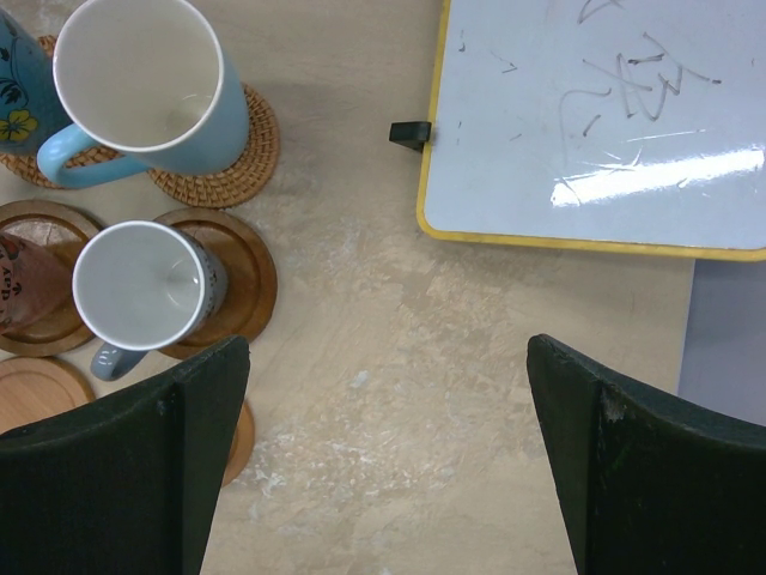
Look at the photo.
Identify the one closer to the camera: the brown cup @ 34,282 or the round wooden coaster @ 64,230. brown cup
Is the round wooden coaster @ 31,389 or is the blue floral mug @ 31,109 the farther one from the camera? round wooden coaster
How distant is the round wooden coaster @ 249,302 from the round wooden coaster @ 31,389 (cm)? 16.6
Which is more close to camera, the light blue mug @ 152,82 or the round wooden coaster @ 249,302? light blue mug
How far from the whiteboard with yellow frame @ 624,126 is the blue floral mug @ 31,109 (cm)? 33.4
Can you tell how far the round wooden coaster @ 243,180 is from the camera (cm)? 33.8
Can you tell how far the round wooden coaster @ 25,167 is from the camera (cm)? 32.9
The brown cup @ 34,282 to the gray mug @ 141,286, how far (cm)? 5.8
